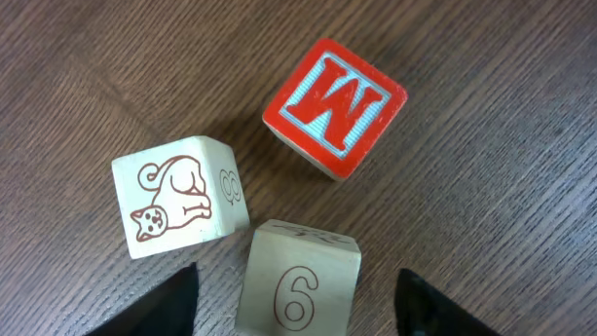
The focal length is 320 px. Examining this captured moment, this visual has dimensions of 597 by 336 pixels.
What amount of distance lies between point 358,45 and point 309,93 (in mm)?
44

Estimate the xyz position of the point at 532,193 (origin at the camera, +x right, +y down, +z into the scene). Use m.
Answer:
(0.082, 0.009, 0.110)

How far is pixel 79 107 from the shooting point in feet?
0.42

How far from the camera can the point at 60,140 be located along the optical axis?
12.8 cm

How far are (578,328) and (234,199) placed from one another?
0.12m

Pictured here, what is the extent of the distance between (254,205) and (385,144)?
53 millimetres

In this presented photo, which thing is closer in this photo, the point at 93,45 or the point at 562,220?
the point at 562,220

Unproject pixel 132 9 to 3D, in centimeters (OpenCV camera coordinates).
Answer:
(-6.8, -6.5, 12.8)

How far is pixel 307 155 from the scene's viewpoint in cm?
9.0

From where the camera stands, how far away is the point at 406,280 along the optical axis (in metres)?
0.09

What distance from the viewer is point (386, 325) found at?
0.367 feet

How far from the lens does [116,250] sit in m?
0.12

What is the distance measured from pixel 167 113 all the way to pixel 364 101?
0.08m

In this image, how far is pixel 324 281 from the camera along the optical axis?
0.09 m

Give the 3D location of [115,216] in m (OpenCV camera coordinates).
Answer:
(-0.072, 0.019, 0.123)

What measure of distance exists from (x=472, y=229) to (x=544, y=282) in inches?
1.16

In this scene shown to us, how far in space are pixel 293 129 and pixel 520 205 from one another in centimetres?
8.6

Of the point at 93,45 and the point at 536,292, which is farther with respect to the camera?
the point at 93,45

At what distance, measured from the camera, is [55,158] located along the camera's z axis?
0.13m

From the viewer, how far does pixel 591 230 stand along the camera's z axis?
0.11 m
